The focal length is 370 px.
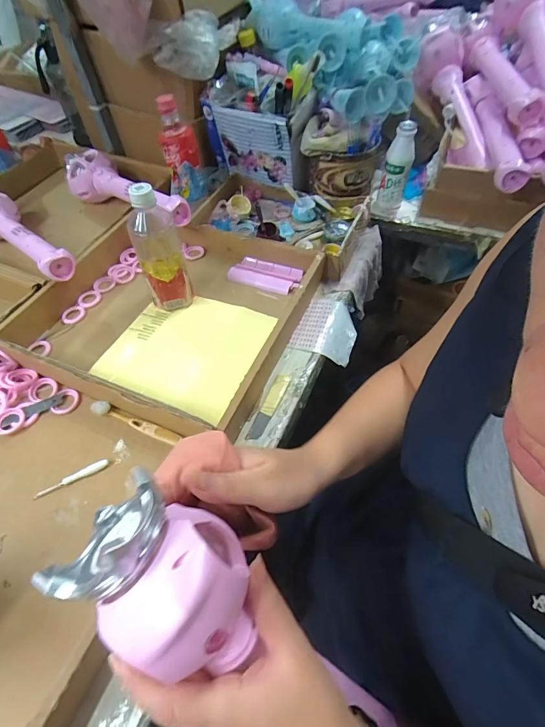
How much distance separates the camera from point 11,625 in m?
0.35

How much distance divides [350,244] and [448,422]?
0.43 m

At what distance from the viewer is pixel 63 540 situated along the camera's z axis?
38.4 centimetres

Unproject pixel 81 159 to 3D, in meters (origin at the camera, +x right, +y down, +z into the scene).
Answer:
(-0.377, -0.403, 0.725)

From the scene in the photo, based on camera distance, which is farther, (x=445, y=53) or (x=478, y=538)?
(x=445, y=53)

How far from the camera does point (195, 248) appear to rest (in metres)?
0.68

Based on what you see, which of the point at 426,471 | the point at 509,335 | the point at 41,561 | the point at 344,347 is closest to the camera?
the point at 509,335

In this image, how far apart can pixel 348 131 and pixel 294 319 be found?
37.2 centimetres

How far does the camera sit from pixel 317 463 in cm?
29.1

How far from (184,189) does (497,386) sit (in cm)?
64.4

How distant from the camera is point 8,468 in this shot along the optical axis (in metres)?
0.44

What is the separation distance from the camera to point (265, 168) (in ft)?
2.35

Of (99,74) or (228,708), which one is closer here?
(228,708)

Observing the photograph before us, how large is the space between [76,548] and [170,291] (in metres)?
0.35

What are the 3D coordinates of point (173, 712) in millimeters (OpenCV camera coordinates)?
(-53, 187, 197)

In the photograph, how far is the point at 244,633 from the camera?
0.747 feet

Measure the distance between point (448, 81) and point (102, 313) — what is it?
0.79 m

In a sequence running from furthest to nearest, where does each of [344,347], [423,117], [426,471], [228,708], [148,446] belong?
[423,117] → [344,347] → [148,446] → [426,471] → [228,708]

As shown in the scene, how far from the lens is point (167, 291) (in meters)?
0.56

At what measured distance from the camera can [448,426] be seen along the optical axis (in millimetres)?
271

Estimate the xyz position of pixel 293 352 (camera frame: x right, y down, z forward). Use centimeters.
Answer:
(3.1, -1.6, 54.0)

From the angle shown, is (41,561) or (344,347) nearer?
(41,561)

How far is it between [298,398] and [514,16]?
826 millimetres
